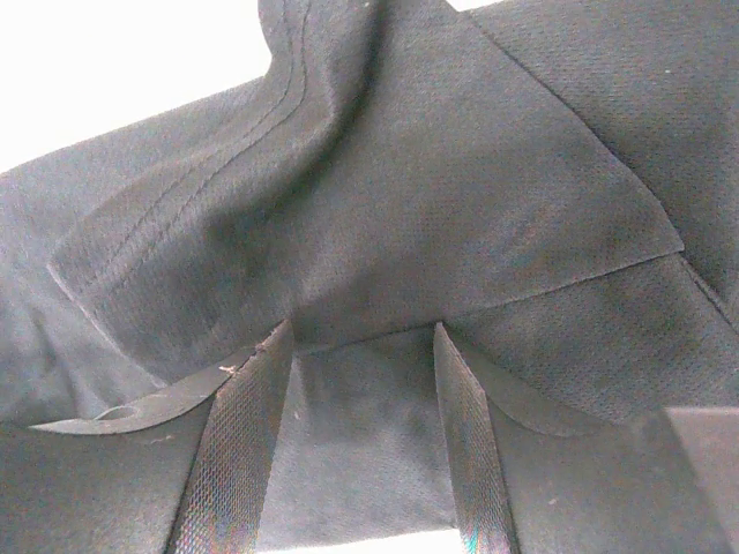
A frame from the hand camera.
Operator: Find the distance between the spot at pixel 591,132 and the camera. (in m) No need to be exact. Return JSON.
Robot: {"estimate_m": 0.12}
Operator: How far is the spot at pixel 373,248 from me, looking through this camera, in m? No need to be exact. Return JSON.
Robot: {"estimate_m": 0.14}
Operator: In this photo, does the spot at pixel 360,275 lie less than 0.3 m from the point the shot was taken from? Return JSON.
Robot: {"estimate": true}
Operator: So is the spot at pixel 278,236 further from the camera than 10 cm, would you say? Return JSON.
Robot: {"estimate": true}
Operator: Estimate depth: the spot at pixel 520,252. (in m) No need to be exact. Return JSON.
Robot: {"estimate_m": 0.13}
